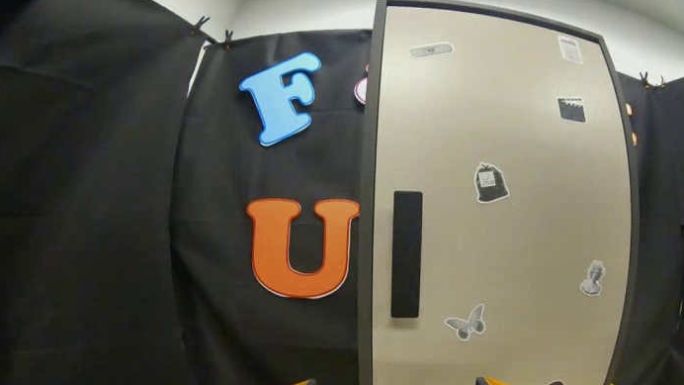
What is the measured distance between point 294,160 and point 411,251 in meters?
0.503

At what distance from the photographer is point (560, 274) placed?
0.193 meters

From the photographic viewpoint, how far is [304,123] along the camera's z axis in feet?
2.222

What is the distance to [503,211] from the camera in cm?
20.8

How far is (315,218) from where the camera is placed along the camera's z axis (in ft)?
2.096

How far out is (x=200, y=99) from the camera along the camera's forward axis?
733 millimetres

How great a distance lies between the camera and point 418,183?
0.220 meters

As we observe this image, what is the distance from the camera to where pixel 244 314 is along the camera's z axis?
0.613m

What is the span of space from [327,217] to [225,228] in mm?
232

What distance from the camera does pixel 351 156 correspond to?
25.98 inches

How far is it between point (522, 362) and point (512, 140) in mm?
203

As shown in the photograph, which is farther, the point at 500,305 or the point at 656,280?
the point at 656,280

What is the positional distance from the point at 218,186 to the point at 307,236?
0.250m

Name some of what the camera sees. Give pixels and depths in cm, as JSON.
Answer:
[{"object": "dark vertical handle", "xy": [406, 254], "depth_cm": 21.2}, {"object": "tall cabinet", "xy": [493, 233], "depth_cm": 20.6}]

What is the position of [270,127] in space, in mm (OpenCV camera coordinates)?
(-163, -168, 687)

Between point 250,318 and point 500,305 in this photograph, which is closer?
point 500,305

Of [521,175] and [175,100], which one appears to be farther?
[175,100]

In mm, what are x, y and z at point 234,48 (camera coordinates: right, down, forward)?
(-313, -456, 761)
